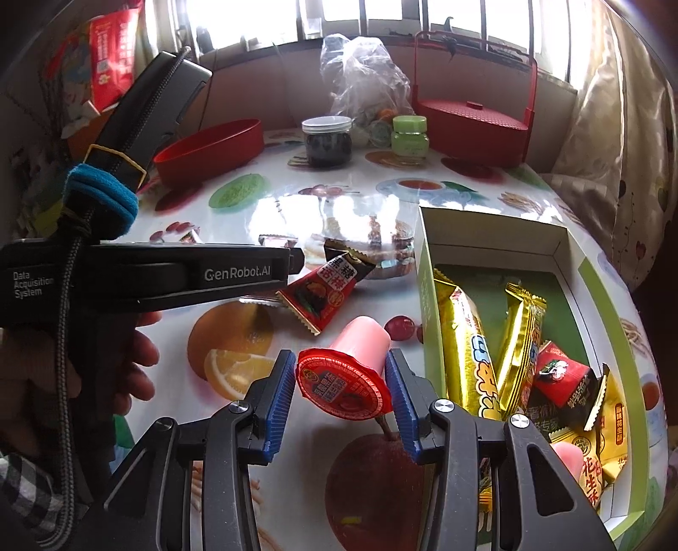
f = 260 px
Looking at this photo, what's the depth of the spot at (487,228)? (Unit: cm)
18.1 cm

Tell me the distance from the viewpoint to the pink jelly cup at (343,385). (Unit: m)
0.102 m

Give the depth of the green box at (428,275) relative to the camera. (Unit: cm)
14.0 cm

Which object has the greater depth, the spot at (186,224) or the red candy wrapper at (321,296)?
the spot at (186,224)

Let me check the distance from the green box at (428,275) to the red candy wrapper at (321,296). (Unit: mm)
66 mm

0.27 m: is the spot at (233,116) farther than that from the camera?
yep

